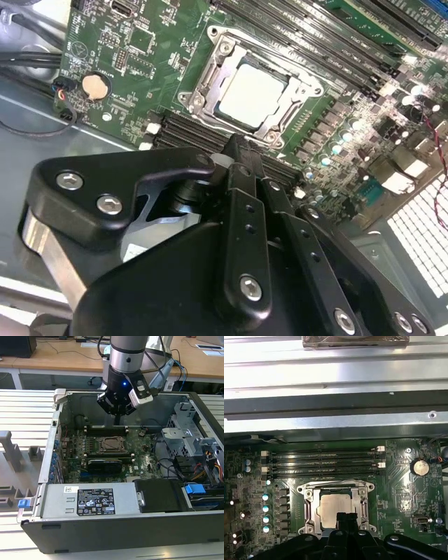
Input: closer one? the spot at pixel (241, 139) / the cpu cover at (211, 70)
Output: spot at pixel (241, 139)
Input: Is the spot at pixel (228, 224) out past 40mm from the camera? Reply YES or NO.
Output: YES.
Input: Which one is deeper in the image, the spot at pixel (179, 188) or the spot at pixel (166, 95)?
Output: spot at pixel (166, 95)
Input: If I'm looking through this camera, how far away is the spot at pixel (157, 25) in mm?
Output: 199
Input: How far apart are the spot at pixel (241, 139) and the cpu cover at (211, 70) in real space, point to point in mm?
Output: 83
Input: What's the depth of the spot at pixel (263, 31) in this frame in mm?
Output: 199
